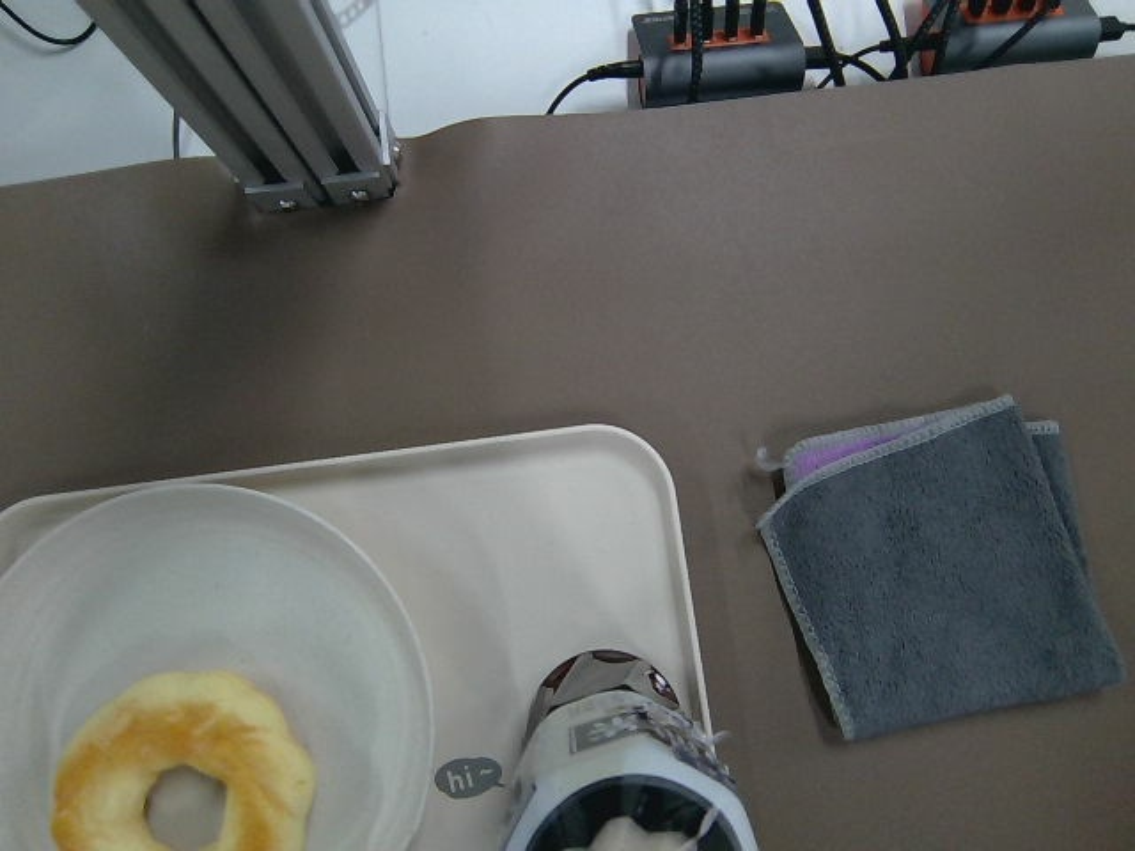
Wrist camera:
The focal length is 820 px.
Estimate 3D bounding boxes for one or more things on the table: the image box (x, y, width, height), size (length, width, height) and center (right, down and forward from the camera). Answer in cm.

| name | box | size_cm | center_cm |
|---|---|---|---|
| gray cloth | [759, 397, 365, 342] | [13.3, 12.5, 1.5] | [15.8, 6.0, 35.3] |

